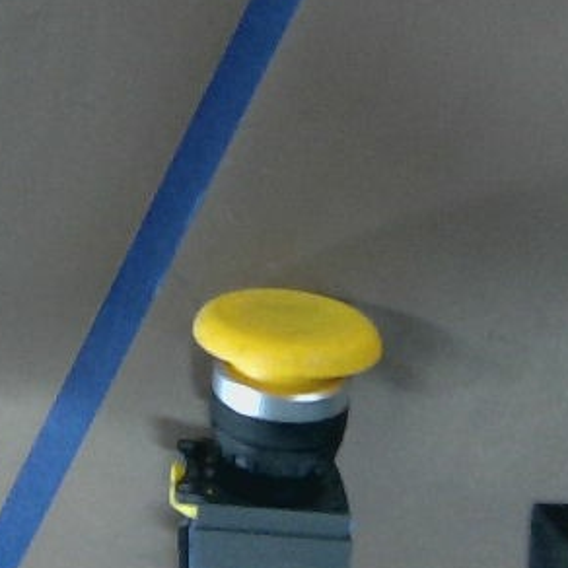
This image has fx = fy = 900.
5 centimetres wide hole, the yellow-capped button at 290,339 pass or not yes
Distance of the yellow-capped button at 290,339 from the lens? The yellow-capped button at 290,339 sits about 17.2 centimetres away.
